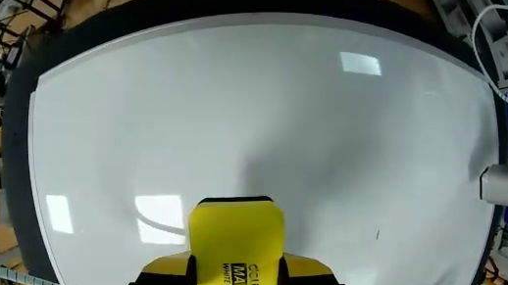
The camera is 17.8 centimeters above the table.
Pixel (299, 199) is 0.0 centimeters above the table.
